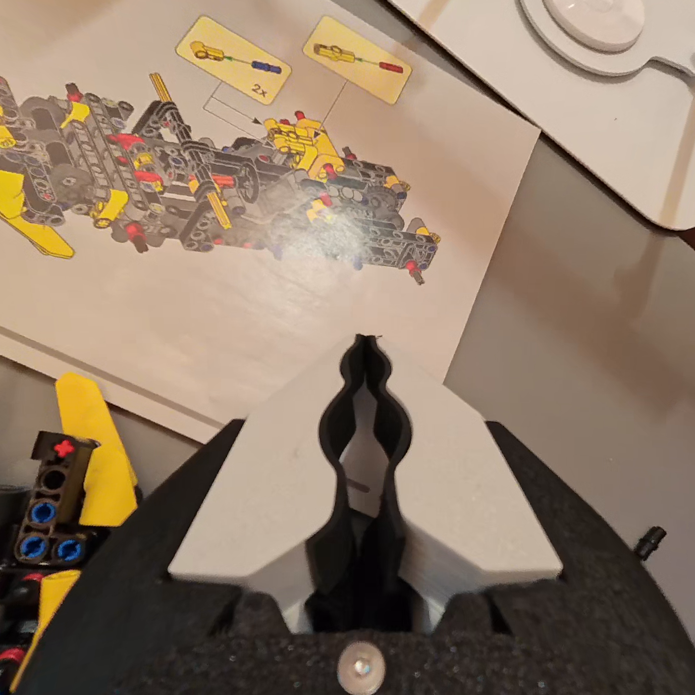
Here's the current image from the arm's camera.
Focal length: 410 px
Between the spot at [520, 132] and the spot at [32, 478], the one more in the foreground is the spot at [32, 478].
Between the spot at [273, 201] and the spot at [508, 174], the one more in the foreground is the spot at [273, 201].
Between the spot at [210, 492] and the spot at [593, 320], the one more in the foreground is the spot at [210, 492].
The distance between the lens and the spot at [120, 143] is 15.7 centimeters.
The real-world distance between the spot at [593, 320] and the spot at [273, 201] is approximately 14.7 centimeters.
